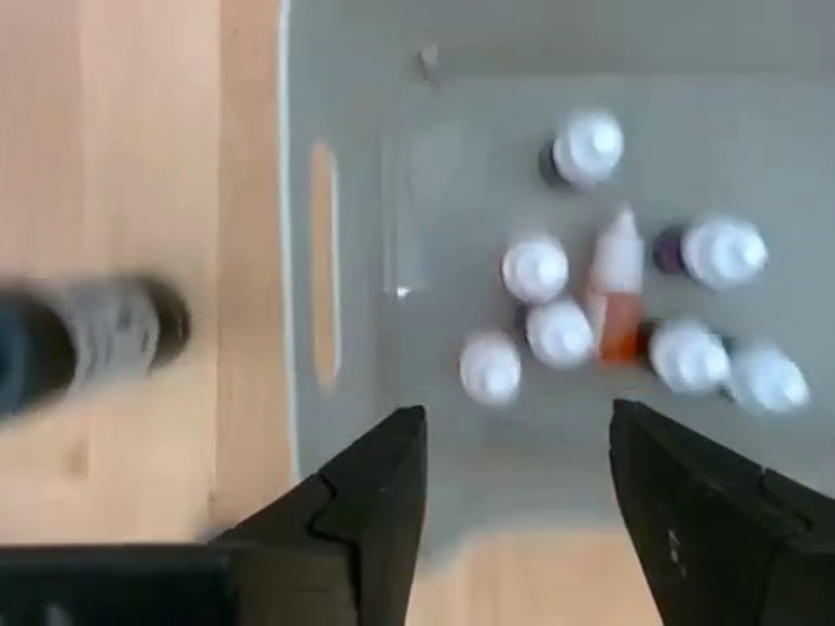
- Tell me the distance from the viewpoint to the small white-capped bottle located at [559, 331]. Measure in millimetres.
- Somewhere near 158 millimetres.
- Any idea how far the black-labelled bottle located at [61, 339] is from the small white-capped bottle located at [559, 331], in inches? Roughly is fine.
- They're about 5 inches apart.
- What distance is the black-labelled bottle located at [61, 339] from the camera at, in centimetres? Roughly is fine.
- Around 13 centimetres.
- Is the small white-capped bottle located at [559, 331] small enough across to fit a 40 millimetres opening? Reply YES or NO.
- YES
